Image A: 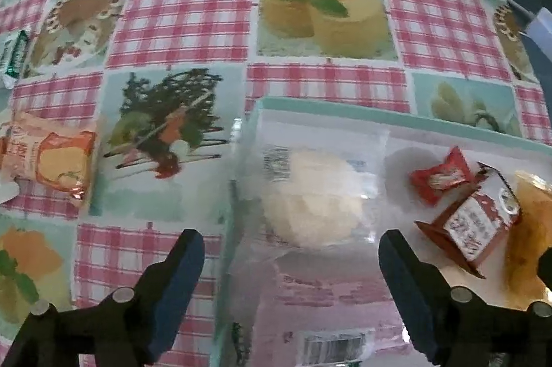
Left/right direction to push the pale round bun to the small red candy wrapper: right.
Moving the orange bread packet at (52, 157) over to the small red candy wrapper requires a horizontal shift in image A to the right.
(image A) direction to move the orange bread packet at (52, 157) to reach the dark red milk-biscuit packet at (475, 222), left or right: right
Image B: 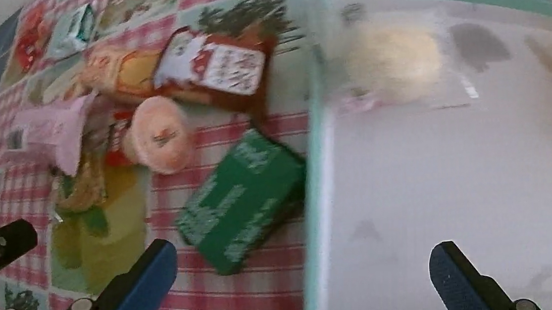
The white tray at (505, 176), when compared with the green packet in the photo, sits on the right.
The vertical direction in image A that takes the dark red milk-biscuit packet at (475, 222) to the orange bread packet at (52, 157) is up.
